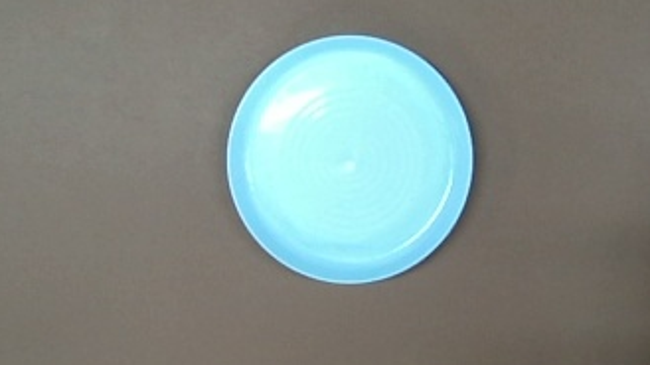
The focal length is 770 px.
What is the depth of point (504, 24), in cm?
56.8
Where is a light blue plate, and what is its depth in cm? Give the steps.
Position in the image: (350, 137)
Opposite edges: (349, 36), (349, 283)
Size in the image = 283 - 36 = 247 px
Real size ≈ 18.5 cm
Distance from the camera = focal length × real size / size in the image = 770 × 18.5 / 247 = 57.7 cm
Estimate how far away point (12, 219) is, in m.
0.62
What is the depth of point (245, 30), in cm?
58.4
